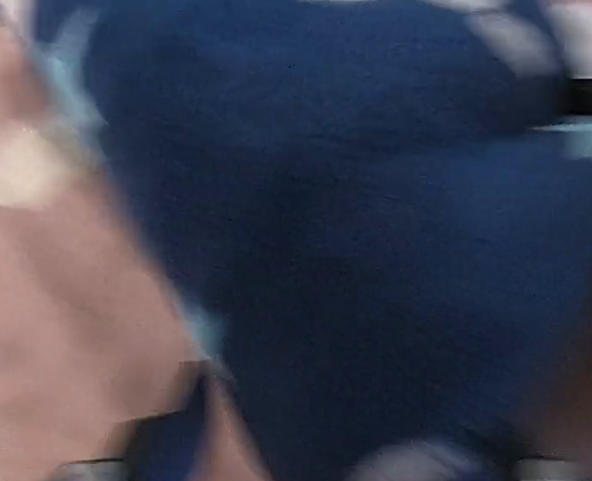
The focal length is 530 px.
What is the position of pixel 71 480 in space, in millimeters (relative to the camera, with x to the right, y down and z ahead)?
(-38, 40, 76)

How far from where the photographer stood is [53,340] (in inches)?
6.49

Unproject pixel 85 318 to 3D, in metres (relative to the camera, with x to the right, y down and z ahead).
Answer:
(-0.072, 0.026, 0.170)

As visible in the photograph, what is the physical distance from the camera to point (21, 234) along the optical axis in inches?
7.71

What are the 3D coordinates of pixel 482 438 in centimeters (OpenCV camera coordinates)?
(3.6, 3.8, 9.3)

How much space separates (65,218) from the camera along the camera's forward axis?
0.199 meters

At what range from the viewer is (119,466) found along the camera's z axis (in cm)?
8.1

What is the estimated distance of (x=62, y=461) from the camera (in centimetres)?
13.8

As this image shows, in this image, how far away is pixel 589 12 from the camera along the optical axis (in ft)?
0.861

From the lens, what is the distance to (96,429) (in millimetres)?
145

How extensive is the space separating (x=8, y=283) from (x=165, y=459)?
0.130 m

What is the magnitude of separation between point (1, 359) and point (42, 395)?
2.4 cm

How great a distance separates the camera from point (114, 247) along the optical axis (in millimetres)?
188

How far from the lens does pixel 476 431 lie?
9.3cm

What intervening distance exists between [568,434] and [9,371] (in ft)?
0.594
